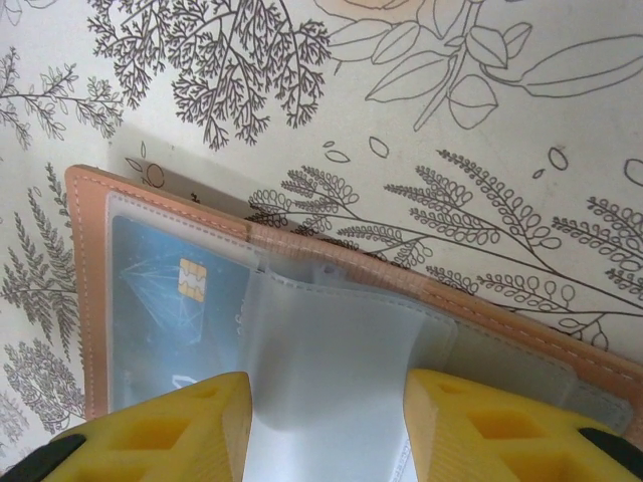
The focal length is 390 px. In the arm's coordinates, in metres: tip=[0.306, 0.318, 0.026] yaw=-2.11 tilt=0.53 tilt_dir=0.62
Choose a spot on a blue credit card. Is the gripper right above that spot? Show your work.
Blue credit card: pixel (177, 293)
Going straight down, the gripper lands at: (336, 382)
Gap right in the image ≈ -0.045 m
Gap up in the image ≈ 0.019 m
Image right, in the arm's axes = (cos(yaw), sin(yaw)) = (cos(-2.11), sin(-2.11)) = (-0.513, -0.858)
Image up, in the arm's axes = (-sin(yaw), cos(yaw)) = (0.858, -0.513)
Move = gap right × image right + gap up × image up = -0.045 × (-0.513, -0.858) + 0.019 × (0.858, -0.513) = (0.039, 0.029) m
Target = tip + move = (0.306, 0.318) + (0.039, 0.029) = (0.345, 0.347) m
Distance to move = √(0.039² + 0.029²) = 0.049 m
Lined up (within 0.02 m)? 0.049 ≥ 0.02, so no
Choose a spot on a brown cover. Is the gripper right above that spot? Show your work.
Brown cover: pixel (613, 374)
Going straight down, the gripper lands at: (336, 382)
Gap right in the image ≈ 0.056 m
Gap up in the image ≈ 0.013 m
Image right, in the arm's axes = (cos(yaw), sin(yaw)) = (cos(-2.11), sin(-2.11)) = (-0.513, -0.858)
Image up, in the arm's axes = (-sin(yaw), cos(yaw)) = (0.858, -0.513)
Move = gap right × image right + gap up × image up = 0.056 × (-0.513, -0.858) + 0.013 × (0.858, -0.513) = (-0.018, -0.055) m
Target = tip + move = (0.306, 0.318) + (-0.018, -0.055) = (0.288, 0.263) m
Distance to move = √((-0.018)² + (-0.055)²) = 0.058 m
Lined up (within 0.02 m)? 0.058 ≥ 0.02, so no
